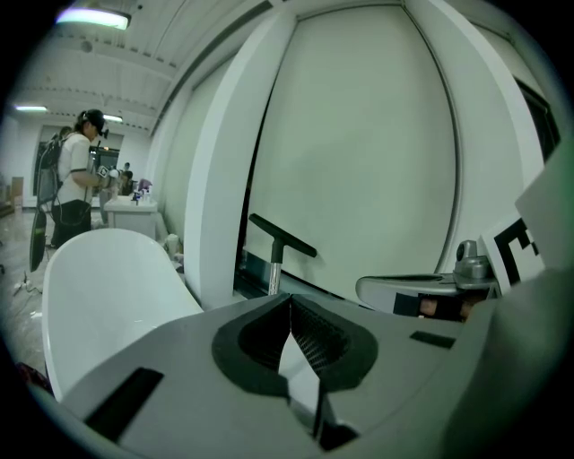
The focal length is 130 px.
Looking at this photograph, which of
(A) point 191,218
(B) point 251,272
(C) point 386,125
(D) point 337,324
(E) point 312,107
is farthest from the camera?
(B) point 251,272

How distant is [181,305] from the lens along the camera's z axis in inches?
18.58

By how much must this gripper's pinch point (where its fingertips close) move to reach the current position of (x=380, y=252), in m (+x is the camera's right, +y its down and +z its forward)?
(0.278, 0.022, 0.261)

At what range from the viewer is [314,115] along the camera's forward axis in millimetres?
447

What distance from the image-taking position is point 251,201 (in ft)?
2.045

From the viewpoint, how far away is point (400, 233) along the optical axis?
340 mm

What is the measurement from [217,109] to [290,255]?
715 mm

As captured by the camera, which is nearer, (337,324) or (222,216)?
(337,324)

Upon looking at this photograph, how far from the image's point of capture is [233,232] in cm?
62.5

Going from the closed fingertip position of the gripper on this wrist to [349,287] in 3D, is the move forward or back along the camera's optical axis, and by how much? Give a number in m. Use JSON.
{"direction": "forward", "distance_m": 0.311}

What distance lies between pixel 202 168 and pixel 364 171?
2.011 feet

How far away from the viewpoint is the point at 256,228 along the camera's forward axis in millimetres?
620

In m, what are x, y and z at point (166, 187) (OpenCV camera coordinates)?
(-1.510, -0.499, 1.300)

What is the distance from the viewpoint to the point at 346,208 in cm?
42.0

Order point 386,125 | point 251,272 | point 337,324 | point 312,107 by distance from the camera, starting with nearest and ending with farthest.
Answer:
point 337,324
point 386,125
point 312,107
point 251,272

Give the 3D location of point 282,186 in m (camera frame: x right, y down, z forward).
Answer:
(-0.023, -0.168, 0.535)

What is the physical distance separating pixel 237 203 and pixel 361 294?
60.8 centimetres

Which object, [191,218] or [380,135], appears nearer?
[380,135]

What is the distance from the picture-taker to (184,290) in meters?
0.499

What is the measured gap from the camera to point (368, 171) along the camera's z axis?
37.7 cm

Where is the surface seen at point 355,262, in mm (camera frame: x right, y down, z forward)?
(219, 112, 411)

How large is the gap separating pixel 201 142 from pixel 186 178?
2.340 ft

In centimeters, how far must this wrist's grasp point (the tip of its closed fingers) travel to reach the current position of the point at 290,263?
43.0

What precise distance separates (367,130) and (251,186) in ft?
1.738

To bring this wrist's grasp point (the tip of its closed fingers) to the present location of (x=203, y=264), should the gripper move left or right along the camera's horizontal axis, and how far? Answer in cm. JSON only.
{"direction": "left", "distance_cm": 38.0}

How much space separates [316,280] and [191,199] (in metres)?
0.632

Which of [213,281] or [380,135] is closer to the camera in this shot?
[380,135]
